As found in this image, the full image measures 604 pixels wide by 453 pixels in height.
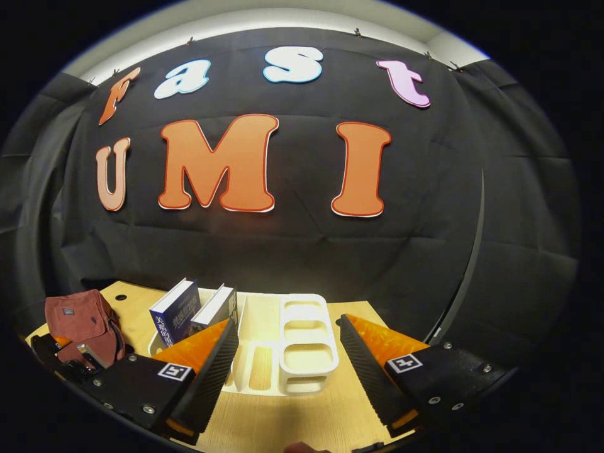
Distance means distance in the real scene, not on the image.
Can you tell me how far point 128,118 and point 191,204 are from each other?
50.7 cm

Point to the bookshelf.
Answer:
[307, 353]

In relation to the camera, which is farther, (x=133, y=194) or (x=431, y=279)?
(x=431, y=279)

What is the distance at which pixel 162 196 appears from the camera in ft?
1.64

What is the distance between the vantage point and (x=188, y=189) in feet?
1.63

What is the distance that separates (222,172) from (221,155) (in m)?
0.05

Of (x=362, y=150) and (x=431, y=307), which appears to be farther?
(x=431, y=307)

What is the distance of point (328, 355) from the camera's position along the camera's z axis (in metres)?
0.28

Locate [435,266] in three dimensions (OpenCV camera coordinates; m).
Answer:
(0.518, 0.166, 0.645)

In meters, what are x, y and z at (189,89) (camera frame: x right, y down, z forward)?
(-0.348, -0.524, 0.439)

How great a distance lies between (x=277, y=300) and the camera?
438mm

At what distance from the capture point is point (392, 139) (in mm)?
515

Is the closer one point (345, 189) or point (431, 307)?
point (345, 189)

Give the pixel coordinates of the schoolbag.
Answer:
(80, 318)

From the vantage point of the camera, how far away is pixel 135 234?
1.771 feet

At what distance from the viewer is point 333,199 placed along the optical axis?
535mm

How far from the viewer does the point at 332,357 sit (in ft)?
0.88

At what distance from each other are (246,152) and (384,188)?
396 mm

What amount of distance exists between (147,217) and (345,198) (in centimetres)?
61.9
